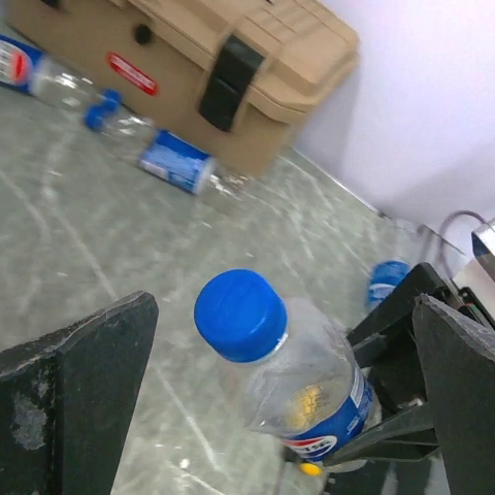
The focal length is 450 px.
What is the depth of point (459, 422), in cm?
10.6
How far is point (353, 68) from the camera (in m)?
0.660
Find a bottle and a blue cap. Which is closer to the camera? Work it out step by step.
Bottle: at (297, 387), depth: about 18.7 cm
Blue cap: at (239, 311), depth: about 15.1 cm
Comparison: 15.1 < 18.7
Closer: blue cap
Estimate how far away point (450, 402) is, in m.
0.113
